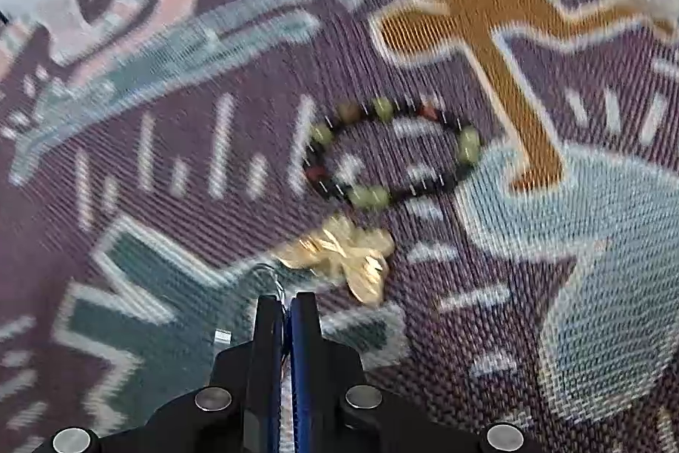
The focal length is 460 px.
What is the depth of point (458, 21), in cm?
21.5
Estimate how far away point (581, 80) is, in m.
0.172
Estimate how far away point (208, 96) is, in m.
0.245
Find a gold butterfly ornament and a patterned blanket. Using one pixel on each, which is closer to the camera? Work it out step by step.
Gold butterfly ornament: pixel (350, 252), depth ≈ 16.6 cm
Patterned blanket: pixel (617, 289), depth ≈ 12.5 cm
Depths: 12.5 < 16.6
Closer: patterned blanket
